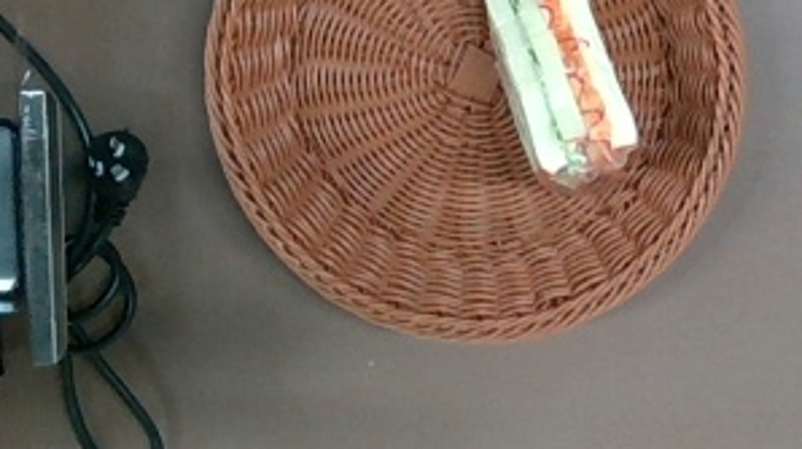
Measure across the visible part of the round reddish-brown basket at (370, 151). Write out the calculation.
Actual span ≈ 28.9 cm
Edge pixels: (205, 75), (744, 75)
Apparent span = 744 - 205 = 539 px
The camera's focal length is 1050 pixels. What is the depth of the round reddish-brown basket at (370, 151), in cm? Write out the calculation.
Depth = focal length * actual span / apparent span = 1050 * 28.9 / 539 = 56.3 cm
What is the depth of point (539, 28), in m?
0.530
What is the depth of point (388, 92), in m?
0.601
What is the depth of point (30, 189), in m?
0.543
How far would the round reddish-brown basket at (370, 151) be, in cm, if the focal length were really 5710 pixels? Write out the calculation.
Depth = focal length * actual span / apparent span = 5710 * 28.9 / 539 = 306.2 cm
